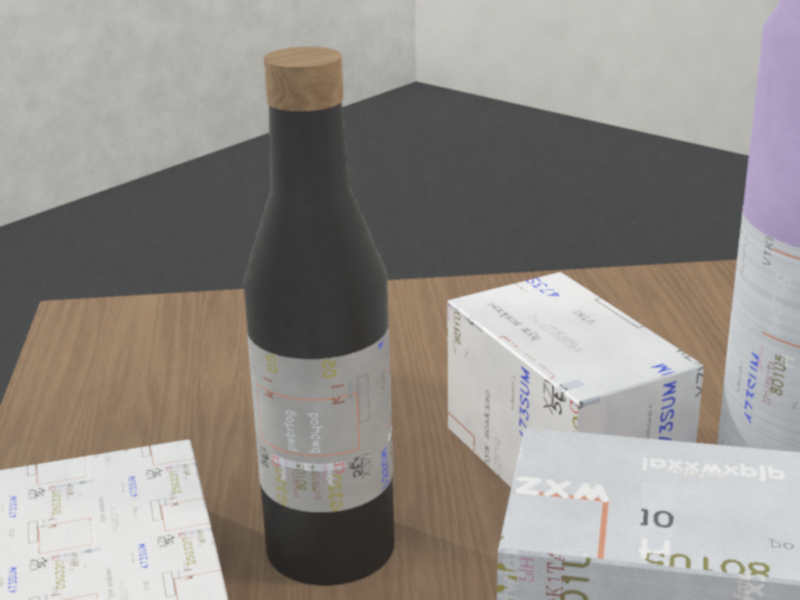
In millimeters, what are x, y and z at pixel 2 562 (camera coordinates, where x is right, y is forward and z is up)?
(-163, 503, -108)

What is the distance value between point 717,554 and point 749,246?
0.780 ft

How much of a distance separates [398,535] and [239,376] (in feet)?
0.589

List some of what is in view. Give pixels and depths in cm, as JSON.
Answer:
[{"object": "bottle", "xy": [318, 340], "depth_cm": 49.2}]

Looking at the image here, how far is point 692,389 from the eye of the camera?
0.565 m

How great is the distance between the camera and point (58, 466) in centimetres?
56.6

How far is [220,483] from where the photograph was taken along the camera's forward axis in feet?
2.032

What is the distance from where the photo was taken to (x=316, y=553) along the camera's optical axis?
0.539 metres

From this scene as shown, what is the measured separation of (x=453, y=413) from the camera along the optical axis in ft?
2.135

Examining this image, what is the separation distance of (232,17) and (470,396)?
2778 mm

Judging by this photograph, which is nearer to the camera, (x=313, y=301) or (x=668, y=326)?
(x=313, y=301)

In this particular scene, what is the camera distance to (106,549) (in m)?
0.510

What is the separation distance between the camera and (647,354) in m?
0.571

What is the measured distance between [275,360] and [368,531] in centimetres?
9.5

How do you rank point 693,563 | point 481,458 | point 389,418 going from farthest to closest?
point 481,458 → point 389,418 → point 693,563

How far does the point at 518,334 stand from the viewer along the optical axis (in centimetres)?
59.2

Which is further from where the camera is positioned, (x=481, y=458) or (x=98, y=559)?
(x=481, y=458)

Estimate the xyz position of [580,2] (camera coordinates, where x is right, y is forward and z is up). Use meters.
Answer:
(0.498, 3.390, 0.820)
